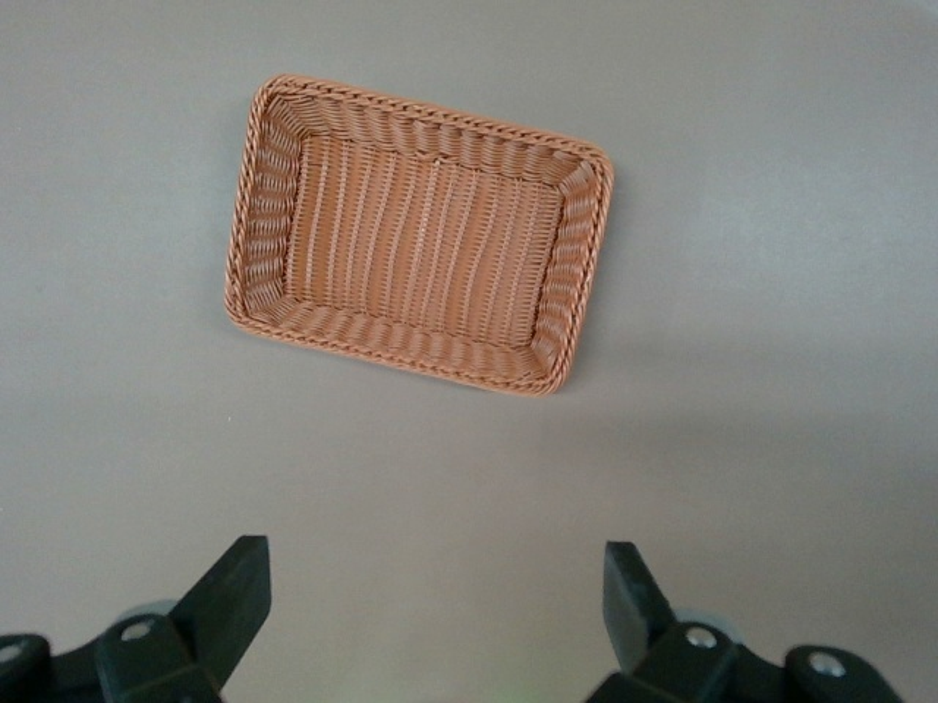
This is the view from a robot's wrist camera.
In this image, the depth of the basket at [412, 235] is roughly 59cm.
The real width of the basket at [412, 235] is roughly 24cm.
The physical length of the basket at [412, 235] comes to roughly 35cm.
